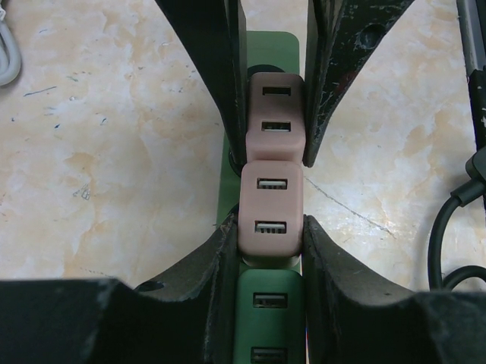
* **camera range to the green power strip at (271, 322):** 112mm
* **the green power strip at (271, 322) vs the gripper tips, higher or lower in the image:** lower
